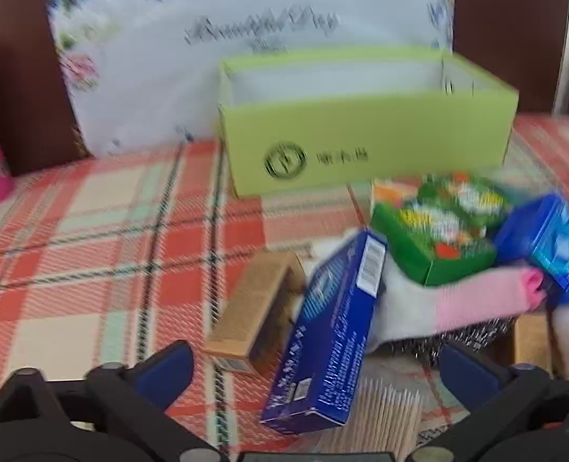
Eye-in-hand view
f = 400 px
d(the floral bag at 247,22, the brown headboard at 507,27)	0.348 m
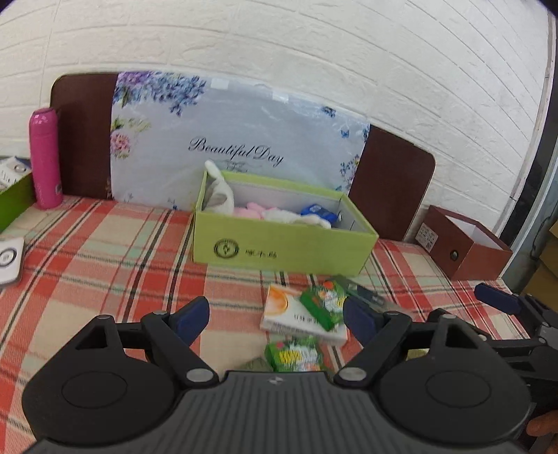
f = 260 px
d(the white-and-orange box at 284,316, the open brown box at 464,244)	0.459 m
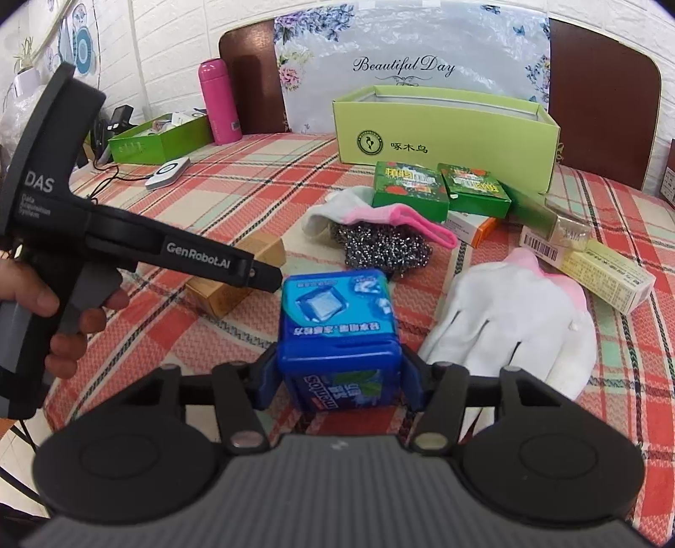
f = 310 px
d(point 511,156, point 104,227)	0.375 m
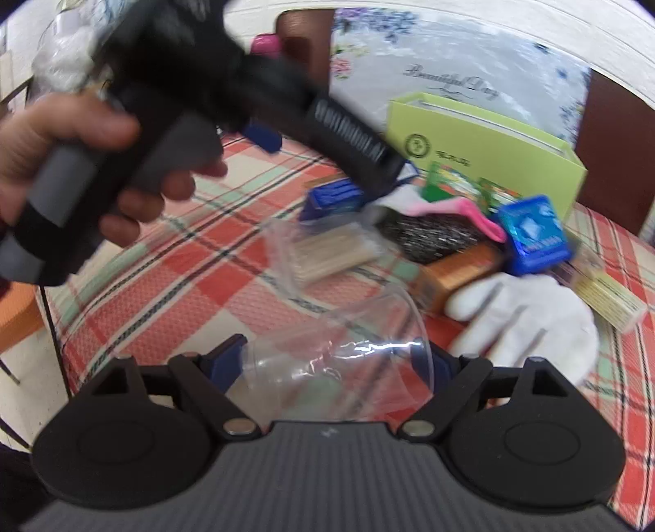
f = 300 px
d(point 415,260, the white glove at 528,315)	0.110 m
